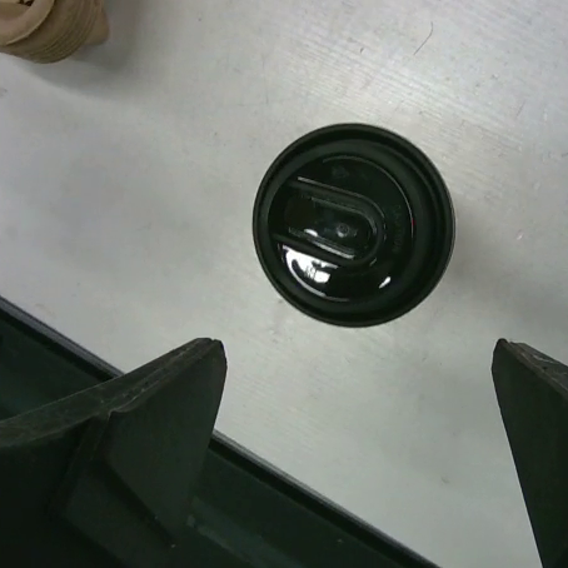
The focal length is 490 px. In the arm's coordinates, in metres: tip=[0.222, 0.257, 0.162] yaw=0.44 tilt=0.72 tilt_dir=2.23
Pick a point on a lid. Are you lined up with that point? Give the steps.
Lid: pixel (354, 210)
Where the gripper would land if lowered straight down: (376, 289)
Gap right in the image: about -0.010 m
Gap up in the image: about 0.032 m
Image right, in the arm's axes = (cos(yaw), sin(yaw)) = (cos(0.44), sin(0.44)) = (0.905, 0.426)
Image up, in the arm's axes = (-sin(yaw), cos(yaw)) = (-0.426, 0.905)
Move = gap right * image right + gap up * image up = -0.010 * (0.905, 0.426) + 0.032 * (-0.426, 0.905) = (-0.023, 0.025) m
Target = tip + move = (0.222, 0.257) + (-0.023, 0.025) = (0.199, 0.282) m
Distance to move = sqrt((-0.023)^2 + 0.025^2) = 0.034 m
Lined up (within 0.02 m)? 0.034 >= 0.02, so no
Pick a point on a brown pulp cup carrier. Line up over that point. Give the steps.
Brown pulp cup carrier: pixel (38, 14)
Where the gripper would land if lowered straight down: (376, 289)
Gap right in the image: about -0.182 m
Gap up in the image: about 0.128 m
Image right, in the arm's axes = (cos(yaw), sin(yaw)) = (cos(0.44), sin(0.44)) = (0.905, 0.426)
Image up, in the arm's axes = (-sin(yaw), cos(yaw)) = (-0.426, 0.905)
Move = gap right * image right + gap up * image up = -0.182 * (0.905, 0.426) + 0.128 * (-0.426, 0.905) = (-0.219, 0.038) m
Target = tip + move = (0.222, 0.257) + (-0.219, 0.038) = (0.003, 0.295) m
Distance to move = sqrt((-0.219)^2 + 0.038^2) = 0.222 m
Lined up to begin with (within 0.02 m)? 0.222 >= 0.02, so no
